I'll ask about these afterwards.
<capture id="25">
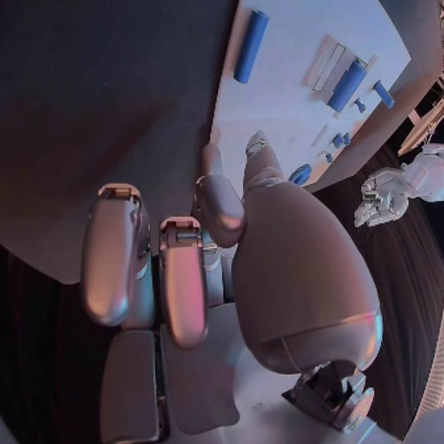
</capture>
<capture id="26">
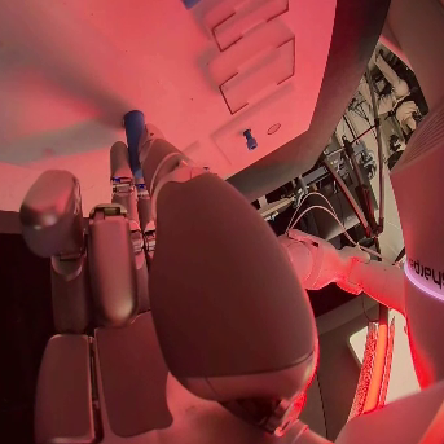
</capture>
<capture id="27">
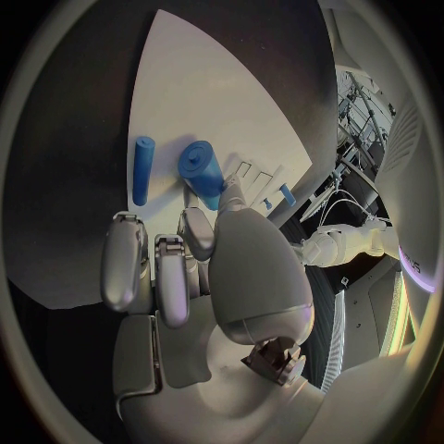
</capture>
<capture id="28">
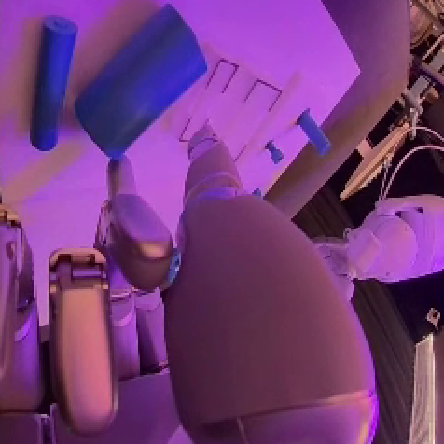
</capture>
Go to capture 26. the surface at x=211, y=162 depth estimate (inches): 10.0
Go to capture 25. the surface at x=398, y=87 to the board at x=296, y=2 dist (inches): 16.3
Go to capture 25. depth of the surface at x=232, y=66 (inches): 5.0
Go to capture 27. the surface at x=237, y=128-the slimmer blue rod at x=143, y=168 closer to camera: slimmer blue rod at x=143, y=168
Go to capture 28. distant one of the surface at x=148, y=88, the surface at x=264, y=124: surface at x=264, y=124
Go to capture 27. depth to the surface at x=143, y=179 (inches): 3.4
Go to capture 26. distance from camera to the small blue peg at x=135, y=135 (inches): 4.4
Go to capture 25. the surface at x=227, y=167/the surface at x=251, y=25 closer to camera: surface at x=251, y=25
